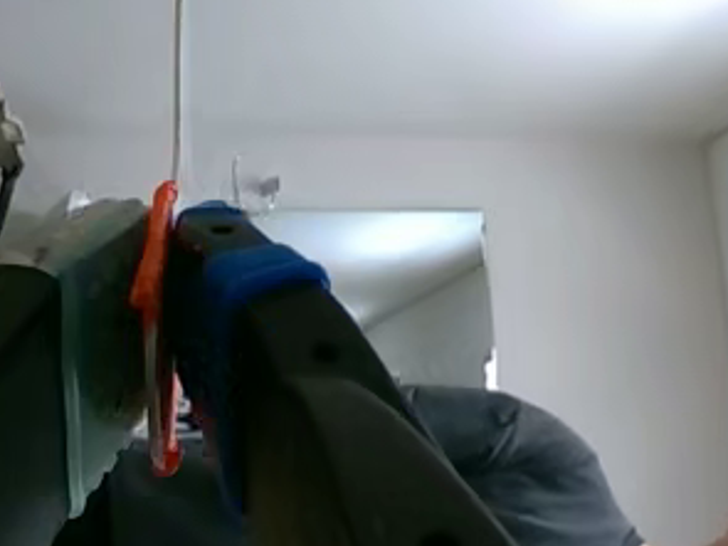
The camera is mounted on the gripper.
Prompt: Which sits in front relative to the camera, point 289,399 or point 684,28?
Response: Point 289,399

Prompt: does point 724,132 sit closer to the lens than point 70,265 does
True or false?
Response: False

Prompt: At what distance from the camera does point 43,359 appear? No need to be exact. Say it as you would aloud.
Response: Nine centimetres

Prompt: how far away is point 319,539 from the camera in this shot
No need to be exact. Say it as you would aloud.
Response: Eight centimetres

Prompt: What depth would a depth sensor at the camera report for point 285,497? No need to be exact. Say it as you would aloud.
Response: Nine centimetres

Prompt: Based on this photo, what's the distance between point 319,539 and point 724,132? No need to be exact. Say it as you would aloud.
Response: Two hundred eighty-five centimetres

